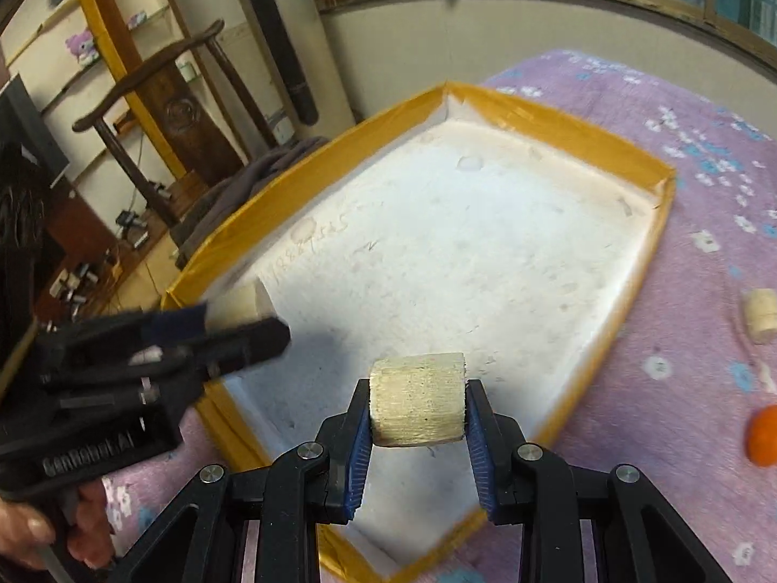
Which half of the frame is the better place to drop a tool that must not touch the part of the purple flowered cloth near 674,396, right or left?
Left
Pushing the purple flowered cloth near 674,396 rightward: does that bring it nearer the image centre?
No
